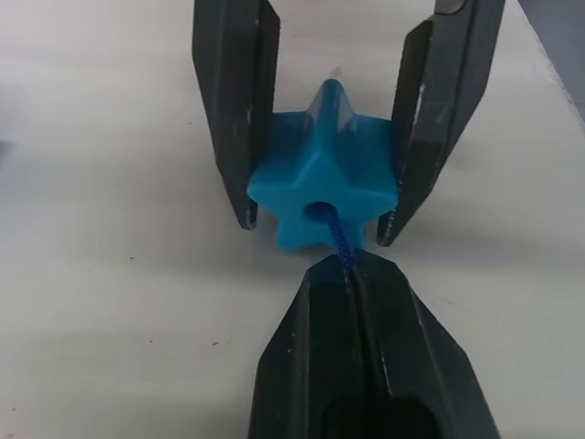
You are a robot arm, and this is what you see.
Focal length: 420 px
(1) is the spot at pixel <183, 369> closer than 40 mm to the camera
Answer yes or no.
Solution: no
(2) Camera-to-light blue block at pixel <326, 174> range?
Solution: Looks like 84 mm.
(3) I want to know how far the spot at pixel <484, 4> is from the camera.
Solution: Approximately 75 mm.
(4) please estimate depth for the spot at pixel <155, 346>
Solution: It's about 89 mm away.
(5) Please report the distance between the lens and the spot at pixel <256, 30>.
Solution: I'd say 83 mm.
(6) How far apart, point to point, are the spot at pixel <183, 369> and the spot at pixel <326, 171>?
Solution: My estimate is 49 mm.
